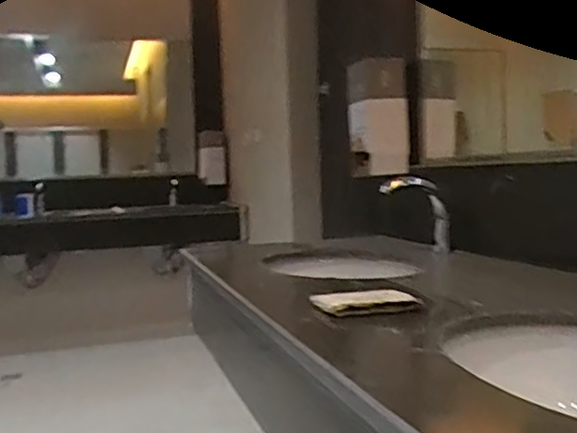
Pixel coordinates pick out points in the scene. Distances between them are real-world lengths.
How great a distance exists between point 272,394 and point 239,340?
0.15 metres

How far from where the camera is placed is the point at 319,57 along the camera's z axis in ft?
8.94

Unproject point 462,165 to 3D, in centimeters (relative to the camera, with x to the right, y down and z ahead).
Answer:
(40.8, -12.0, 144.3)

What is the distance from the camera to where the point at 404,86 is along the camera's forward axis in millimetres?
1634

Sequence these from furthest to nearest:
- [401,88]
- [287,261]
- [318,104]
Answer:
[318,104], [401,88], [287,261]

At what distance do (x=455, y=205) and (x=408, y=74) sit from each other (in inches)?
13.86

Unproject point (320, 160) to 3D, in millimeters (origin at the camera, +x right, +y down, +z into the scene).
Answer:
(155, -268, 2953)

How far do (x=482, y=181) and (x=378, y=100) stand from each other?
335mm

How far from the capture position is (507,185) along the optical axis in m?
1.47

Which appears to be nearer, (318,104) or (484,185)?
(484,185)

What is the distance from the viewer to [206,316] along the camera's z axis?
1.51 meters

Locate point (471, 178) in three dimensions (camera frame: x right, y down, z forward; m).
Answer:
(0.440, -0.091, 1.478)

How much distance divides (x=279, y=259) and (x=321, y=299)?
592 millimetres

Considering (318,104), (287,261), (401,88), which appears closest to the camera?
(287,261)

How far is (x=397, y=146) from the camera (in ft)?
5.29

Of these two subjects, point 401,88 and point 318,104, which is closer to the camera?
point 401,88

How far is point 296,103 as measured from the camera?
2.82 meters

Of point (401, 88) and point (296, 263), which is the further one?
point (401, 88)

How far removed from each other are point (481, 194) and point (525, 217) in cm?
12.1

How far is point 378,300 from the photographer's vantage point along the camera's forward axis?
83.3cm

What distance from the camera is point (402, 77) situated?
64.65 inches

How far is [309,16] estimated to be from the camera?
8.629 feet

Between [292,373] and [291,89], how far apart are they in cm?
166.2
